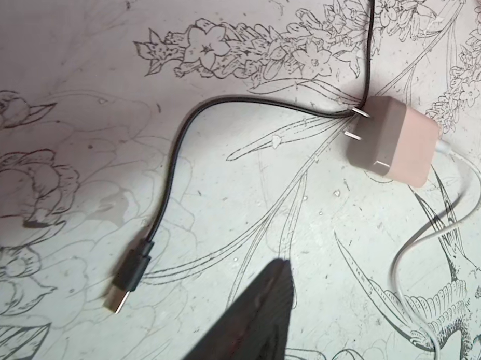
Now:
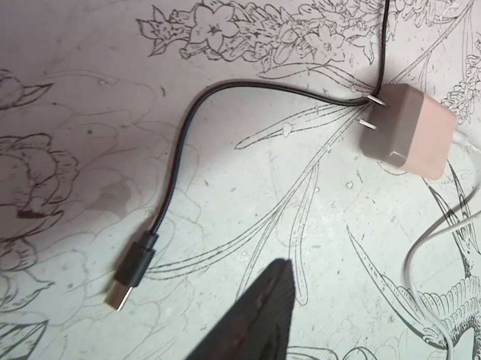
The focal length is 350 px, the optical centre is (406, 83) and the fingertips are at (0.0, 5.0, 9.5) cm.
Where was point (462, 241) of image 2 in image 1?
[448, 246]
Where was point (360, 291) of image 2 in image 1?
[348, 295]
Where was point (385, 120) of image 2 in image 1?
[370, 131]
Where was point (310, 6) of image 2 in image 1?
[298, 25]
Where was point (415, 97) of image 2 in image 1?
[398, 108]
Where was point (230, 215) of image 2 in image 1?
[222, 223]
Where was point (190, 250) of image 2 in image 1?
[184, 257]
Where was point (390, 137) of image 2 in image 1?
[375, 146]
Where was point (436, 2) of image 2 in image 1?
[420, 17]
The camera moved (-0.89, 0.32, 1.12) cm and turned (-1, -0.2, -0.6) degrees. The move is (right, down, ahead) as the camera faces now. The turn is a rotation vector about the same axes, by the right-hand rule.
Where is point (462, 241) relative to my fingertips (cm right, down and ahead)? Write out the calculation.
In image 1: (448, 246)
Lens distortion: small
Corrected for the turn = (448, 246) rotated by (1, 0.2, 0.6) degrees = (447, 239)
Shift in x = 447 − 462 = -15 px
Pixels from centre = 447 − 406 = 41 px
Depth = (focal length × move right − pixels from centre × move ahead) ÷ shift = (350 × (-0.89) − 41 × 1.12) ÷ (-15) = (-311.5 − 45.92) ÷ (-15) = -357.42 ÷ (-15) = 23.8 cm
Right of the camera ≈ 3.8 cm
Down from the camera ≈ 10.2 cm
Offset = (right, down, depth) − fingertips = (3.8, 10.2, 23.8) − (0.0, 5.0, 9.5) = (3.8, 5.2, 14.3) cm
Between the fingers? no
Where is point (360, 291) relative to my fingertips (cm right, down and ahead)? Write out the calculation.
In image 1: (348, 295)
Lens distortion: small
Corrected for the turn = (348, 295) rotated by (1, 0.2, 0.6) degrees = (348, 286)
Shift in x = 348 − 360 = -12 px
Pixels from centre = 348 − 406 = -58 px
Depth = (focal length × move right − pixels from centre × move ahead) ÷ shift = (350 × (-0.89) − (-58) × 1.12) ÷ (-12) = (-311.5 − (-64.96)) ÷ (-12) = -246.54 ÷ (-12) = 20.5 cm
Right of the camera ≈ -2.7 cm
Down from the camera ≈ 11.4 cm
Offset = (right, down, depth) − fingertips = (-2.7, 11.4, 20.5) − (0.0, 5.0, 9.5) = (-2.7, 6.4, 11.0) cm
Between the fingers? no
